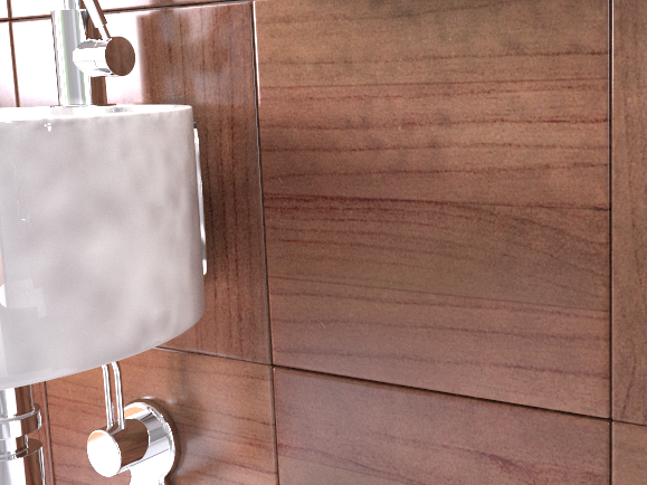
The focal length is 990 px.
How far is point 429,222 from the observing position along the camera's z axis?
766mm

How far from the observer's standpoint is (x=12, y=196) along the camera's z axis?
627mm

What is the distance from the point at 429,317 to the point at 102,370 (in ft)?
1.32

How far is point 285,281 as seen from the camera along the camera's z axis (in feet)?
2.83

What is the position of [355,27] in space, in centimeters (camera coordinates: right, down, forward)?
(3, -17, 78)

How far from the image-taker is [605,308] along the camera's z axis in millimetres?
689

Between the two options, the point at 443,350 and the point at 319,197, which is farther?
the point at 319,197

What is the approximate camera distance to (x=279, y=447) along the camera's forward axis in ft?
2.95

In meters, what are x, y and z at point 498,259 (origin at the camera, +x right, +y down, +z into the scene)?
(0.13, 0.01, 0.73)

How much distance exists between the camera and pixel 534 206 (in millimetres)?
710

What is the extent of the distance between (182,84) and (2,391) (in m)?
0.30

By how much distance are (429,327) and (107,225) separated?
0.26m

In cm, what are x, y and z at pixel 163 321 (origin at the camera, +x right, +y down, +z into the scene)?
(-11, 6, 73)

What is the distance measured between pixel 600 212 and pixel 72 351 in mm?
368

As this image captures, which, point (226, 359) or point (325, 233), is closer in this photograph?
point (325, 233)

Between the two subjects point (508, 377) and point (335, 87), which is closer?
point (508, 377)

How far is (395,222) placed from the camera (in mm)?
786

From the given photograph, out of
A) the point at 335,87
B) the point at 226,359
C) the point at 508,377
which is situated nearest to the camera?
the point at 508,377

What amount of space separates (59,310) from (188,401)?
0.33m

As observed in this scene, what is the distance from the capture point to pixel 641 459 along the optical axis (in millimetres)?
690

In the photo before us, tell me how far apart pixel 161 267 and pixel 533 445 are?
31 cm

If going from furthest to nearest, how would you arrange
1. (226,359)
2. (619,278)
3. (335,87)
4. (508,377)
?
(226,359), (335,87), (508,377), (619,278)

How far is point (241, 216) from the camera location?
0.88 metres
